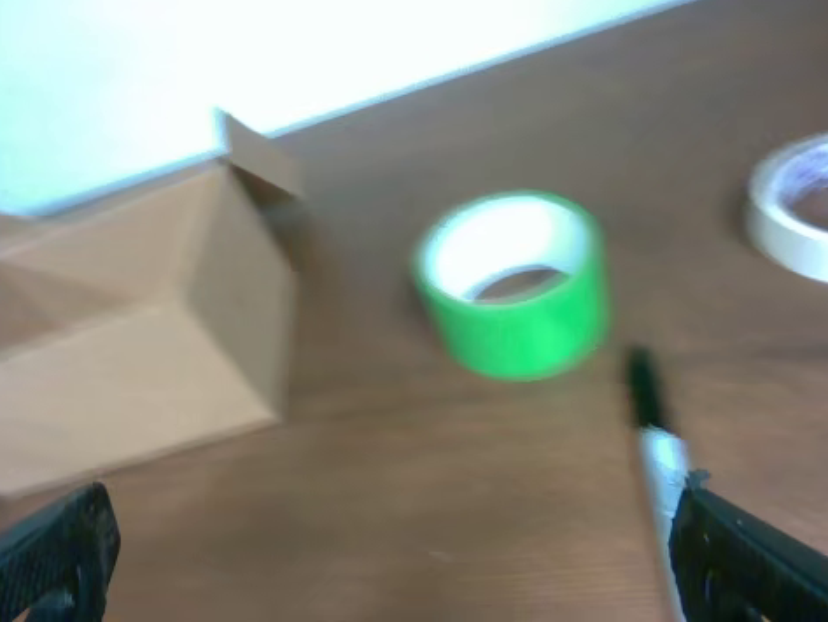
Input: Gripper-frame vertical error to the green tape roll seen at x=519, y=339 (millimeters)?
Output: 55 millimeters down.
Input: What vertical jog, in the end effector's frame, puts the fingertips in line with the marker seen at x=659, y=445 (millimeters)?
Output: 80 millimeters down.
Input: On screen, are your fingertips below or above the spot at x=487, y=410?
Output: Below.
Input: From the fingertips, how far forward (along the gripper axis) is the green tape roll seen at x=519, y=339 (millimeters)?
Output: 167 millimeters.
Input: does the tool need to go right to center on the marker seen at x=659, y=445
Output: Yes.
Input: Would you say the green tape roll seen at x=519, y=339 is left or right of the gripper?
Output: Right.
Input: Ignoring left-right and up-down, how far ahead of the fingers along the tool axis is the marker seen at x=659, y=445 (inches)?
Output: 4.7 inches.
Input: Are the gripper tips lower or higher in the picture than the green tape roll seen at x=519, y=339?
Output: Lower.
